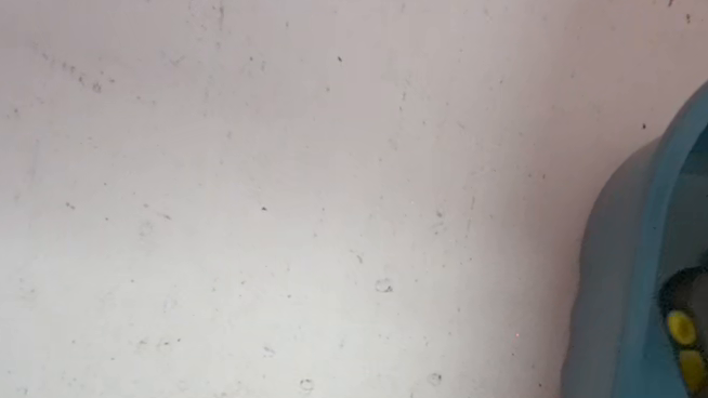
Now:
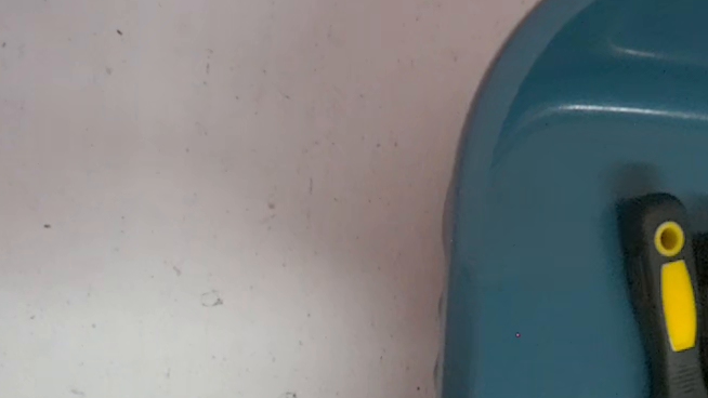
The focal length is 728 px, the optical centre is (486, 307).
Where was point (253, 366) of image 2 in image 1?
[410, 347]
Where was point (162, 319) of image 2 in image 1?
[343, 298]
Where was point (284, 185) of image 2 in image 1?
[452, 199]
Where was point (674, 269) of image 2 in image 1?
out of view
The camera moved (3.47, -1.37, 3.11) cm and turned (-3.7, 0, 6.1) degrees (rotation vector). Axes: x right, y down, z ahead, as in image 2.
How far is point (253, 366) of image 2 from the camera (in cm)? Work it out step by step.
Same point in image 1: (410, 347)
Lens distortion: small
With the camera's turn undone = (410, 347) rotated by (3.7, 0, -6.1) degrees = (412, 308)
Shift in x = 412 − 253 = 159 px
Pixels from centre = 412 − 486 = -74 px
Depth = (focal length × move right − pixels from centre × move ahead) ÷ shift = (728 × 3.47 − (-74) × 3.11) ÷ 159 = (2526.16 − (-230.14)) ÷ 159 = 2756.3 ÷ 159 = 17.3 cm
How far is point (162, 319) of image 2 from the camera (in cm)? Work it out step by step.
Same point in image 1: (343, 298)
Lens distortion: small
With the camera's turn undone = (343, 298) rotated by (3.7, 0, -6.1) degrees = (340, 266)
Shift in x = 340 − 162 = 178 px
Pixels from centre = 340 − 486 = -146 px
Depth = (focal length × move right − pixels from centre × move ahead) ÷ shift = (728 × 3.47 − (-146) × 3.11) ÷ 178 = (2526.16 − (-454.06)) ÷ 178 = 2980.22 ÷ 178 = 16.7 cm
